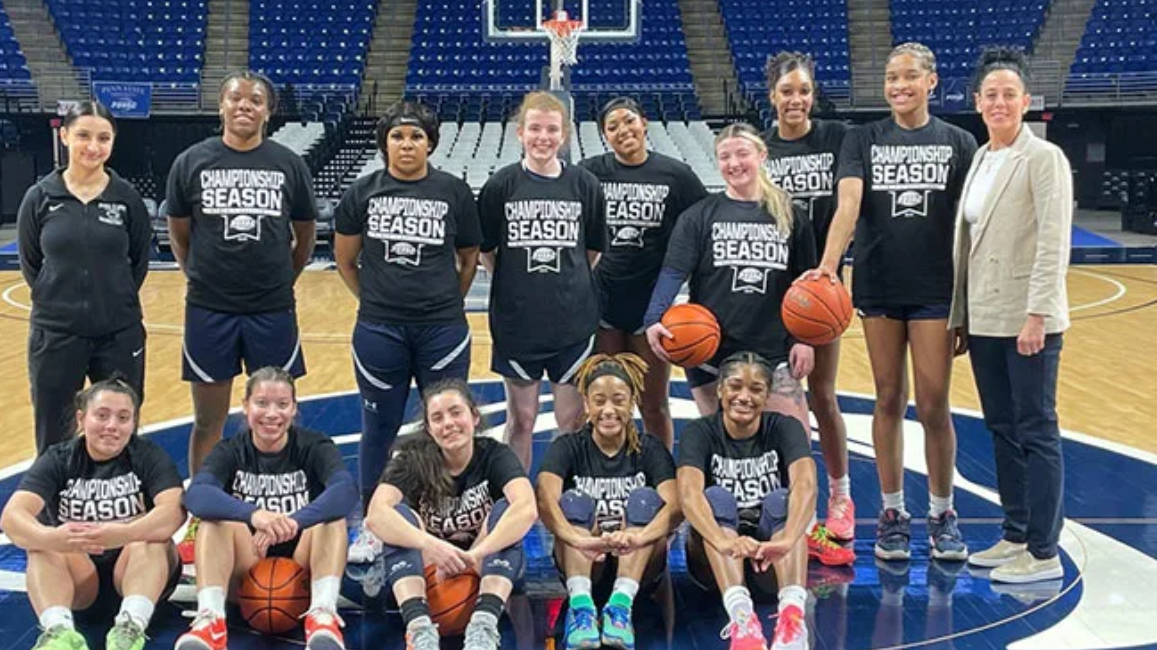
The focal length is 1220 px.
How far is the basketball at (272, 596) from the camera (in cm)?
353.5
